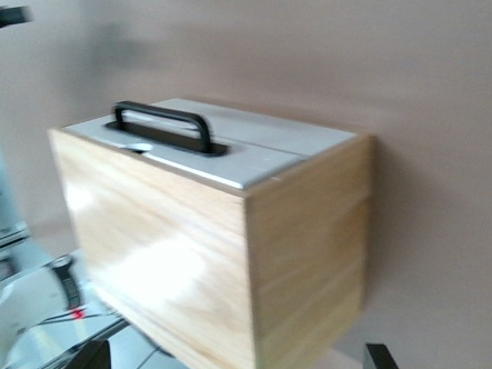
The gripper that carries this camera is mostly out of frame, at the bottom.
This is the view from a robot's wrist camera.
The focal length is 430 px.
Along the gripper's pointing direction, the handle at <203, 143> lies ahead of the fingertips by 26.7 centimetres.
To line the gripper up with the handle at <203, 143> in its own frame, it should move 5.1 centimetres to the left and 7.9 centimetres up.
